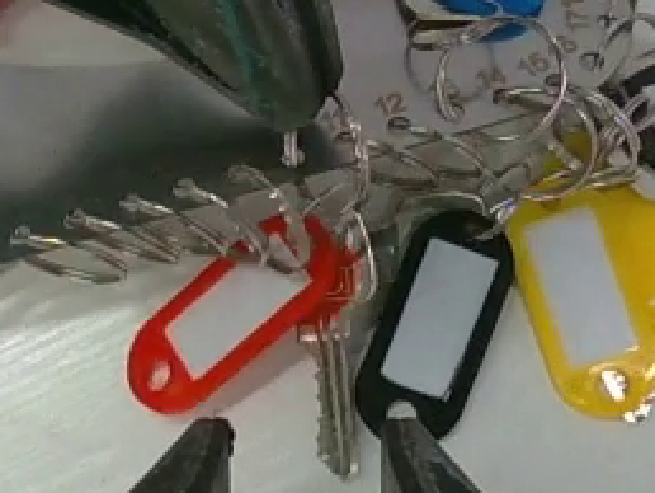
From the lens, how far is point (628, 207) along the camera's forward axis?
204 mm

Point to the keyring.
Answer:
(54, 153)

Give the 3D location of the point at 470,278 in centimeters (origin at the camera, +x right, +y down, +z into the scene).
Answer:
(2.9, 0.7, 19.8)

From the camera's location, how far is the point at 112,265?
0.638 ft

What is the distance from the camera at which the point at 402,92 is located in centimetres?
20.2

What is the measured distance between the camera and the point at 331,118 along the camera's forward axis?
194 millimetres

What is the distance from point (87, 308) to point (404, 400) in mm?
65

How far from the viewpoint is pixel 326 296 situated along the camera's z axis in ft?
0.63

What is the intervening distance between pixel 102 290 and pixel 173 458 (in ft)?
0.27

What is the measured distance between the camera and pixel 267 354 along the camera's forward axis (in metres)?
0.20

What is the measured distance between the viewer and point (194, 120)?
197 millimetres

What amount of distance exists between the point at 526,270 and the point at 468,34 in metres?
0.05

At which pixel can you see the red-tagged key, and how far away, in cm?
[234,334], 19.1 cm

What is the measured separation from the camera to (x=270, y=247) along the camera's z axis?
189 mm

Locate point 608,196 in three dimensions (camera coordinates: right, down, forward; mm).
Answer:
(57, -10, 204)

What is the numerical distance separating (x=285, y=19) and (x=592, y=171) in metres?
0.08
